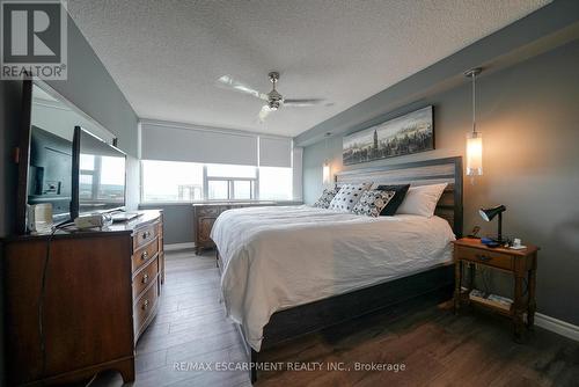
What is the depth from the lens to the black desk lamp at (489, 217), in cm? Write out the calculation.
Edge pixels: (498, 205), (498, 243)
Real size parallel to the image plane ≈ 32.6 cm
Apparent size = 243 - 205 = 38 px
Focal length ≈ 220 px
Distance from the camera = focal length * real size / apparent size = 220 * 32.6 / 38 = 188.7 cm
